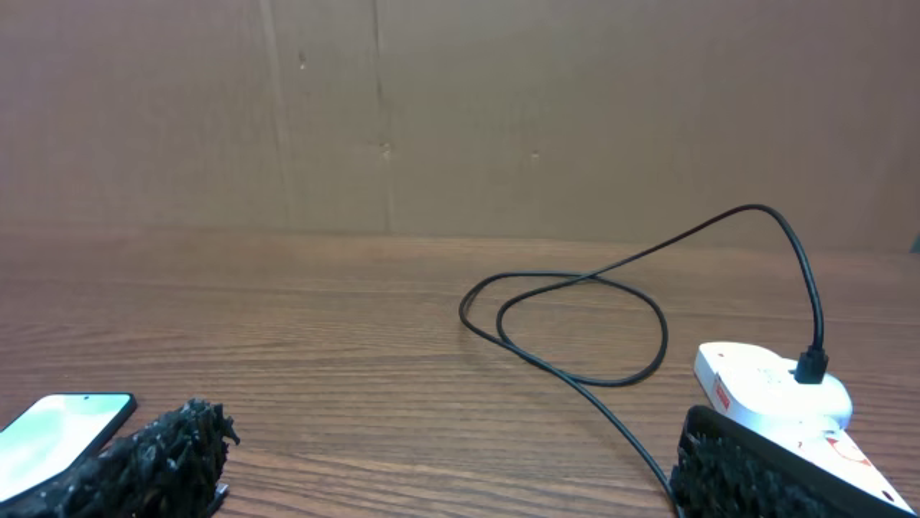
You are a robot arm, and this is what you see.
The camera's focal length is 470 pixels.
(1) If the arm swaps the places of the phone at <68, 425> and the black plug at <812, 360>, which way does the black plug at <812, 360> travel in the image, right or left?
Solution: Left
(2) A person stands across from the camera looking straight at it. To that person, is the black plug at <812, 360> on the right or left side of the phone at <68, 425>?
Solution: Left
